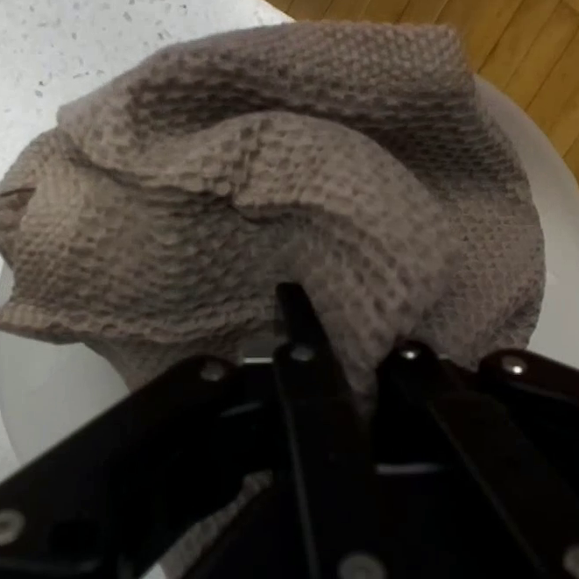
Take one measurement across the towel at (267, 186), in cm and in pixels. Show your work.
Real span ≈ 7.6 cm
Edge pixels: (263, 334), (272, 25)
Span in the image = √((272 - 263)² + (334 - 25)²) = 309 px
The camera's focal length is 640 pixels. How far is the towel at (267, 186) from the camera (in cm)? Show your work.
Depth = focal length × real span / span in the image = 640 × 7.6 / 309 = 15.7 cm
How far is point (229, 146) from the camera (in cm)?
15.2
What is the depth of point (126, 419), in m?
0.108
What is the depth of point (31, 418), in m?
0.297
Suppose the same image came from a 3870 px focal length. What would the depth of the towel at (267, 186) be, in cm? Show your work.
Depth = focal length × real span / span in the image = 3870 × 7.6 / 309 = 95.2 cm
